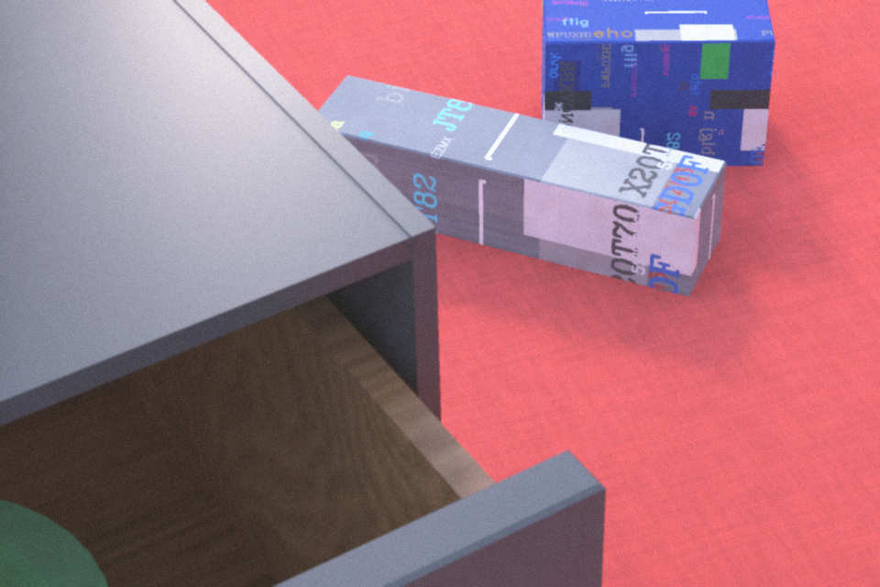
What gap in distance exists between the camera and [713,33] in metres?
0.903

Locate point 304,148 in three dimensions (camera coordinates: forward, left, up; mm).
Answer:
(433, 29, 31)

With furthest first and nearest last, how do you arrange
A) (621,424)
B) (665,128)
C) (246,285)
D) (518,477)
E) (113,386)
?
(665,128)
(621,424)
(113,386)
(246,285)
(518,477)

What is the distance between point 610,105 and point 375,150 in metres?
0.113

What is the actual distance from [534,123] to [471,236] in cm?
5.8

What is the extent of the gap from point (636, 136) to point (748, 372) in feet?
0.489

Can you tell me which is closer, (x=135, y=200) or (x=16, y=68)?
(x=135, y=200)

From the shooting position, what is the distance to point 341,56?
3.352ft

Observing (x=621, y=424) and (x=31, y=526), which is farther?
(x=621, y=424)

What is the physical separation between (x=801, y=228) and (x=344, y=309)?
0.487 m

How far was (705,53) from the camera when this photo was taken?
2.960ft

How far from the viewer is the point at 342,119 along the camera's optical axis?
903 millimetres

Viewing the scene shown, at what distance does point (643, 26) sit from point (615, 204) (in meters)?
0.100

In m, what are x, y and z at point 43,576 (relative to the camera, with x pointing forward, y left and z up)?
(0.475, 0.094, -0.067)

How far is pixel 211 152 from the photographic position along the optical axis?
1.419 ft

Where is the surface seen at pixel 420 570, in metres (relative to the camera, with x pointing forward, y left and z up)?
(0.350, 0.003, -0.048)

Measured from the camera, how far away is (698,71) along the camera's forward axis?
0.908m

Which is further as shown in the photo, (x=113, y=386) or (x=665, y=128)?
(x=665, y=128)

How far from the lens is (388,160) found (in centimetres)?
89.3

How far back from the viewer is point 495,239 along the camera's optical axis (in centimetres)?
89.6

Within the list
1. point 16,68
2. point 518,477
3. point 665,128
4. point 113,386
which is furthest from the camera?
point 665,128

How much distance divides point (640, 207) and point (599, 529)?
489 millimetres

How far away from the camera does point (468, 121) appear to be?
90.0 cm
